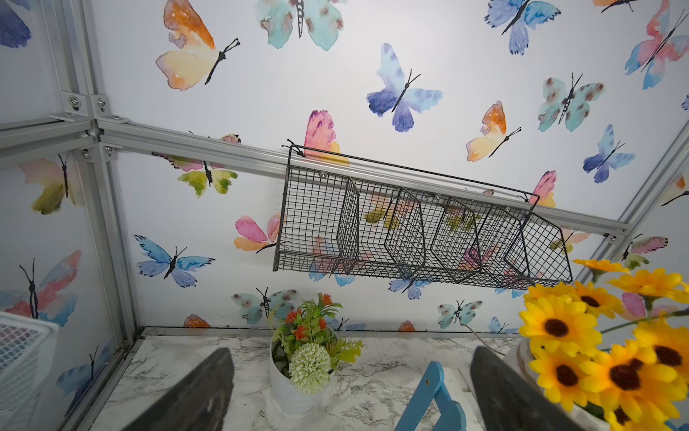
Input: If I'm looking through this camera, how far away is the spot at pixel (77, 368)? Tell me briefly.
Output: Looking through the camera, the spot at pixel (77, 368) is about 418 mm away.
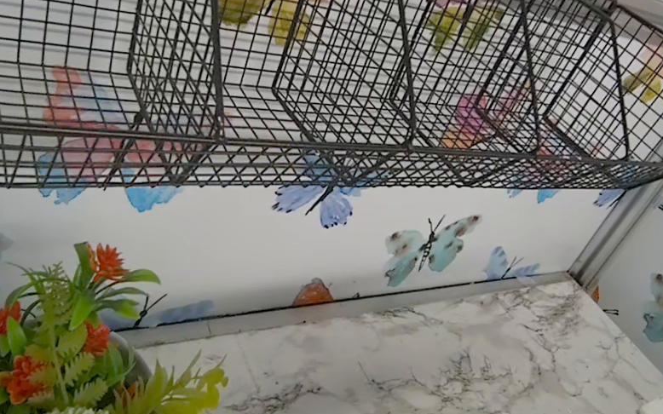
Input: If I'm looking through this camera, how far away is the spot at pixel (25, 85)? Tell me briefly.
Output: Looking through the camera, the spot at pixel (25, 85) is about 359 mm away.
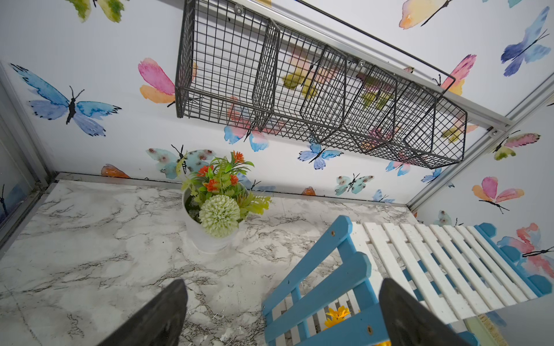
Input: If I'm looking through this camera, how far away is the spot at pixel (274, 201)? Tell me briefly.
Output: Looking through the camera, the spot at pixel (274, 201) is about 591 mm away.
